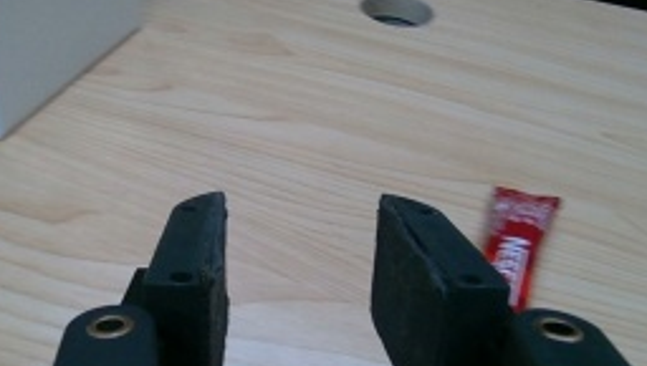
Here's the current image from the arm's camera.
[request] Checking: how far is the point at 610,309 from my camera right now? Answer in inches.
[reply] Its depth is about 8.6 inches.
[request] Checking: how far is the point at 205,61 from my camera right now? Answer in inches.
[reply] Its depth is about 12.3 inches.
[request] Checking: how far is the point at 597,132 from my camera right now? Answer in inches.
[reply] Its depth is about 12.1 inches.
[request] Checking: how far is the point at 430,155 from my camera right now? Answer in inches.
[reply] Its depth is about 10.8 inches.
[request] Checking: how far is the point at 489,329 from my camera right now? Answer in inches.
[reply] Its depth is about 3.0 inches.
